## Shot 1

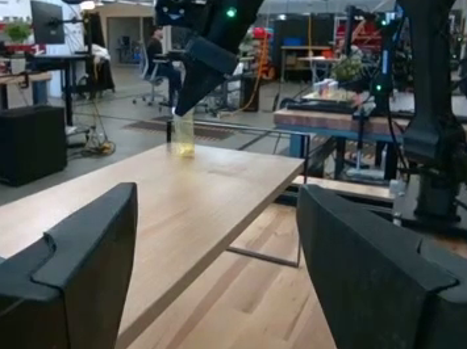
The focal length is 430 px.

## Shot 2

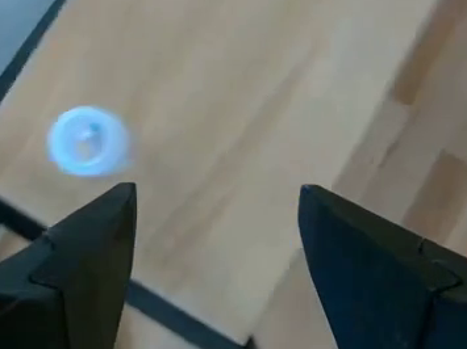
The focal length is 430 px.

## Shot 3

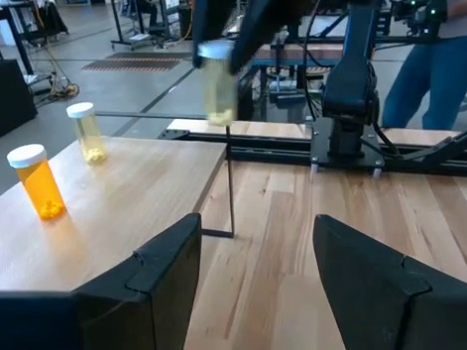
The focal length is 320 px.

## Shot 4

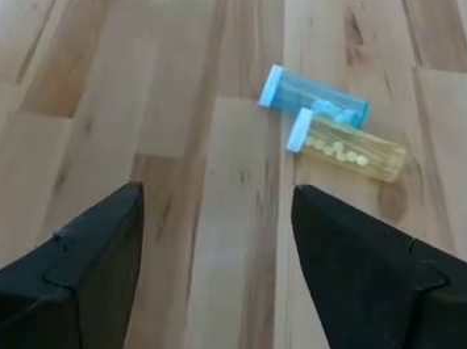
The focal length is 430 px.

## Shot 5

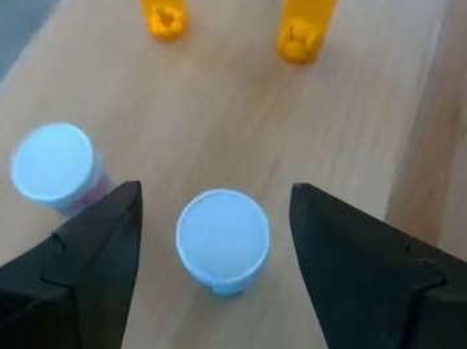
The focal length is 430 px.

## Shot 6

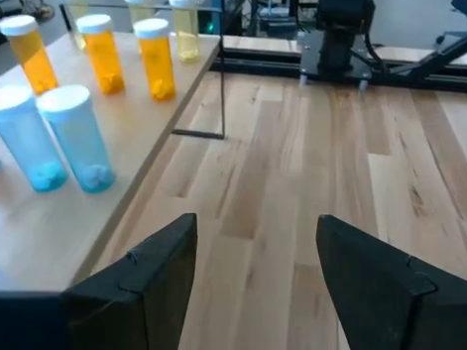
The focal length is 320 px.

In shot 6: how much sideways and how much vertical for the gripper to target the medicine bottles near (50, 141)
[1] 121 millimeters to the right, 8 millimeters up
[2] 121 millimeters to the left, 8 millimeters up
2

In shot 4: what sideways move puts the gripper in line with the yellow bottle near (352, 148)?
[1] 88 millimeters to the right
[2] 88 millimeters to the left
1

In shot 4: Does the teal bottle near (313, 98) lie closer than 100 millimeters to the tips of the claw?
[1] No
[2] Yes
1

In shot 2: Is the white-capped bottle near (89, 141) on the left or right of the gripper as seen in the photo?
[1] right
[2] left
2

